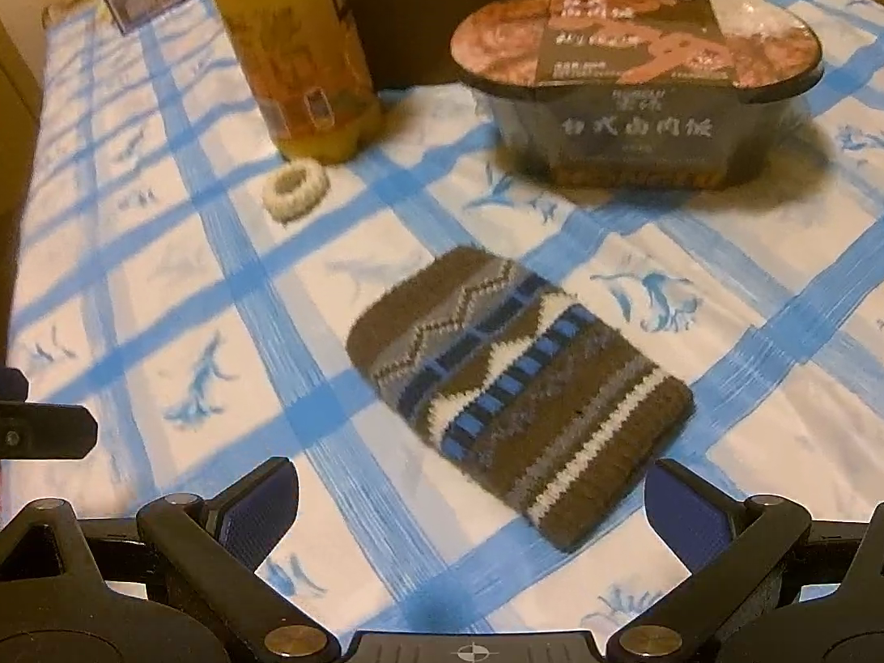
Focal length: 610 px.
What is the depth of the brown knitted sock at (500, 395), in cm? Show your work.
Actual size ≈ 9.4 cm
Edges: (448, 461), (577, 300)
Apparent size = √((577 − 448)² + (461 − 300)²) = 206 px
Depth = focal length × actual size / apparent size = 610 × 9.4 / 206 = 27.8 cm
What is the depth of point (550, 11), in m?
0.329
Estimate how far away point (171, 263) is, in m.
0.390
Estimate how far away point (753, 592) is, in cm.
6.7
